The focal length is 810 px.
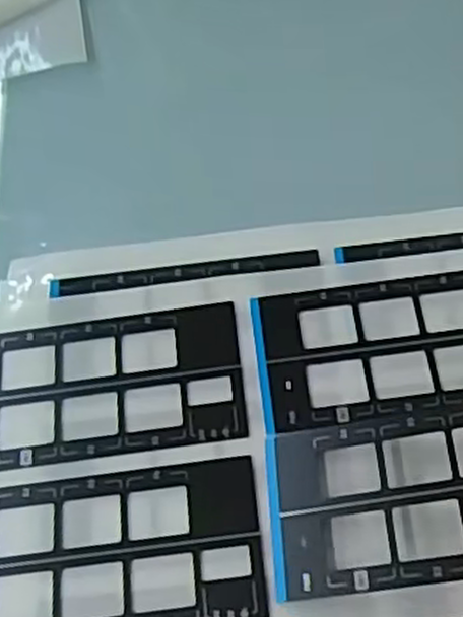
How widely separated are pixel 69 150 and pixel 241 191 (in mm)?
128

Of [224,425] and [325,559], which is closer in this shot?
[325,559]

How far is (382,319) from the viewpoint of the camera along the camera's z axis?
0.832ft

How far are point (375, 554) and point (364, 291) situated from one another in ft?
0.273

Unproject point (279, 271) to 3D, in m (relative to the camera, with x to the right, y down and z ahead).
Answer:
(0.016, -0.012, 0.264)

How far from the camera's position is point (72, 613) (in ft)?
0.729

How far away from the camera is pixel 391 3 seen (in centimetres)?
52.8

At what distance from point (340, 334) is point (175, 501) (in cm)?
7.1

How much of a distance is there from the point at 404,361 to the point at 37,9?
281 mm

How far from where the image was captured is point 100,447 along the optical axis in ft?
0.797

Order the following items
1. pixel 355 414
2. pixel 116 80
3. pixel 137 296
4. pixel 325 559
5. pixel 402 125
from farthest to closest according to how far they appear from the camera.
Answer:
pixel 402 125 → pixel 116 80 → pixel 137 296 → pixel 355 414 → pixel 325 559

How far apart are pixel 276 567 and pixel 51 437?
0.078 meters

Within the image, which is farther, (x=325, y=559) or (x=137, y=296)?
(x=137, y=296)

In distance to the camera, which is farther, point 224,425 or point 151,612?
point 224,425

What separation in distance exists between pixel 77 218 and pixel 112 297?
0.309 metres

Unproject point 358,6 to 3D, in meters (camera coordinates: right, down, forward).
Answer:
(0.084, -0.198, 0.524)

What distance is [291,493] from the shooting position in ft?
0.752

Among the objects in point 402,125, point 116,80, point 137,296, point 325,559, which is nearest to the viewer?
point 325,559

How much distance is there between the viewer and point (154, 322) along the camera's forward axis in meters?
0.260

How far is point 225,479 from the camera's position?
0.235 meters

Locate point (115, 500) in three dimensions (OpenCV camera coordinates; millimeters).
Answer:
(-34, 56, 235)

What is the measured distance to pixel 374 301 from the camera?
0.256 m

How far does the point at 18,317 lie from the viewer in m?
0.266
